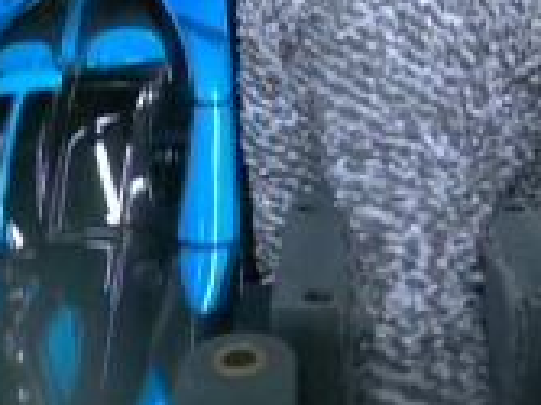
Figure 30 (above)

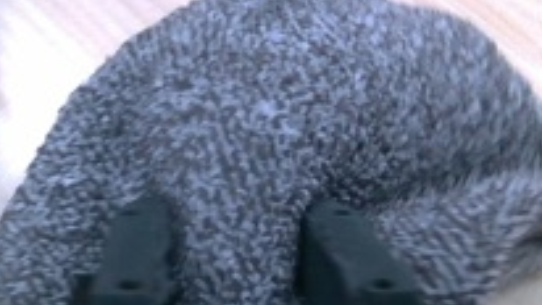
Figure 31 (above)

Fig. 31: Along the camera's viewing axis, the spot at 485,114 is four inches out.
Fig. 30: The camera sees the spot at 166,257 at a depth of four inches.
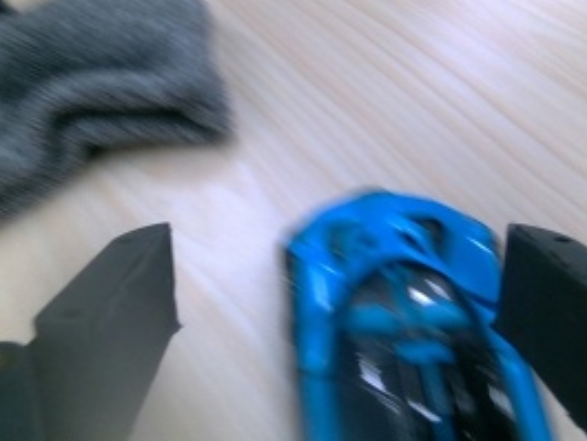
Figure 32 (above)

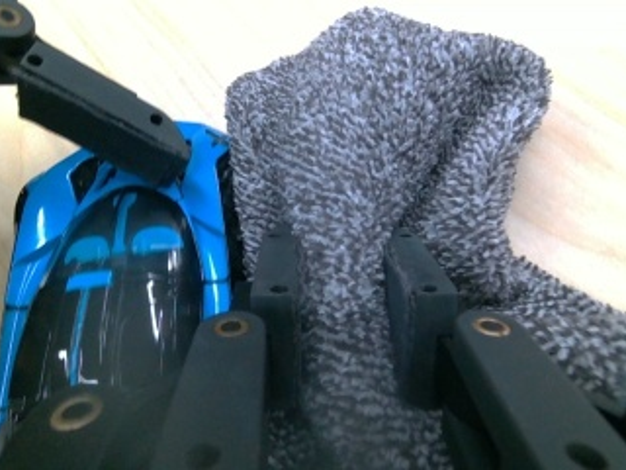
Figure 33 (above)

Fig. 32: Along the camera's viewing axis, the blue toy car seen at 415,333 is five inches out.
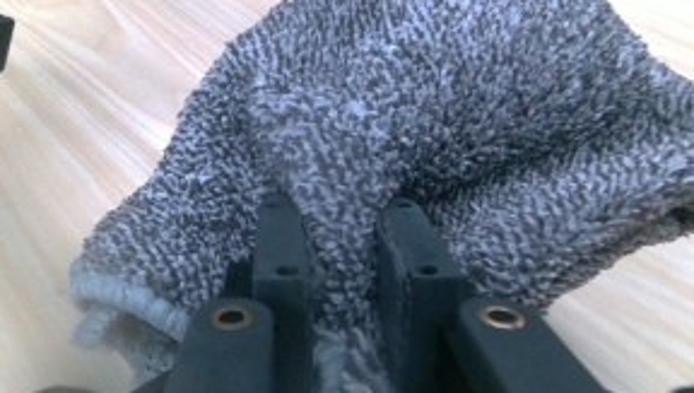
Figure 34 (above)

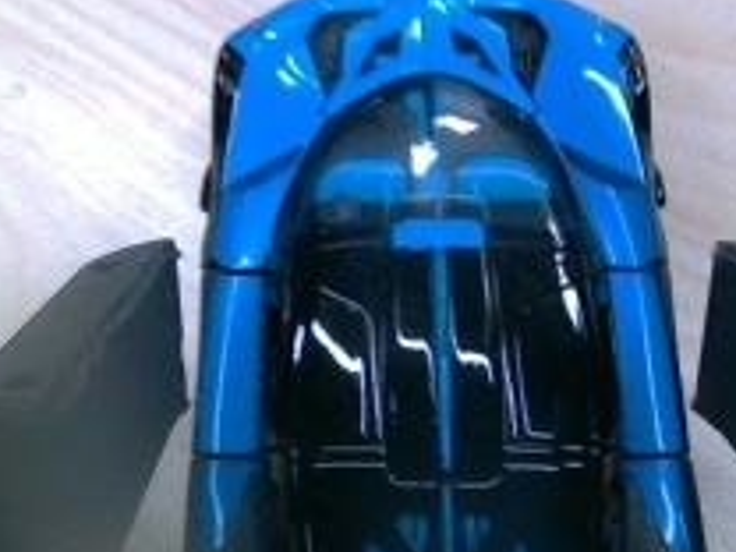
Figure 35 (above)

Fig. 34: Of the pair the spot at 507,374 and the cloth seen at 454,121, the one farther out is the cloth seen at 454,121.
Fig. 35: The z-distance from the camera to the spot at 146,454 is three inches.
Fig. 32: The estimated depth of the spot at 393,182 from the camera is seven inches.
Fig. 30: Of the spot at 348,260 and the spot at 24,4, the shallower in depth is the spot at 348,260.
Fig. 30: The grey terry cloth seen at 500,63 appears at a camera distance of three inches.
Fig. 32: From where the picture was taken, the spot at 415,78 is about nine inches away.
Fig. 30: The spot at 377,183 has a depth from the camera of three inches.
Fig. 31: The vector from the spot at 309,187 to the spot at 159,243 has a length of one inch.
